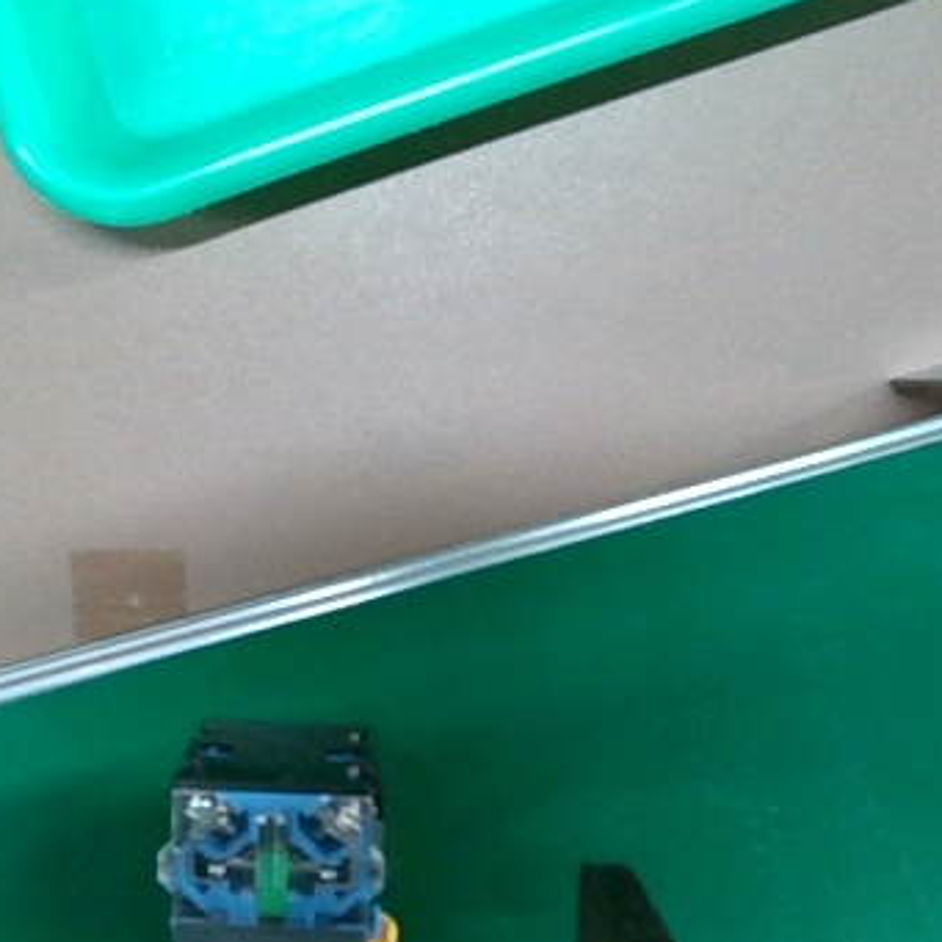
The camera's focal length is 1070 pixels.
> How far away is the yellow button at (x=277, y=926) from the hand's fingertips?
0.015 m from the fingertips.
